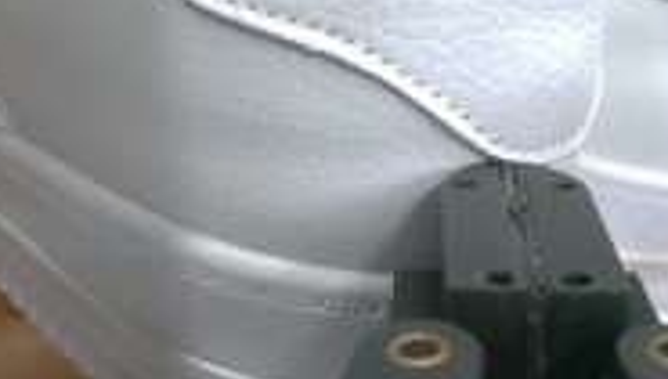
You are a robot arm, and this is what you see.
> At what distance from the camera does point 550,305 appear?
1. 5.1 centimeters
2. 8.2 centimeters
2. 8.2 centimeters
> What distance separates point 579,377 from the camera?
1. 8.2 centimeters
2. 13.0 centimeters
1. 8.2 centimeters
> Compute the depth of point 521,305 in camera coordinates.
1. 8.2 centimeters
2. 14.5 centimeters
1. 8.2 centimeters
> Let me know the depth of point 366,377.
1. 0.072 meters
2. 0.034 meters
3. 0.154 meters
1. 0.072 meters
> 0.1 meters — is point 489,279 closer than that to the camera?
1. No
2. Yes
2. Yes
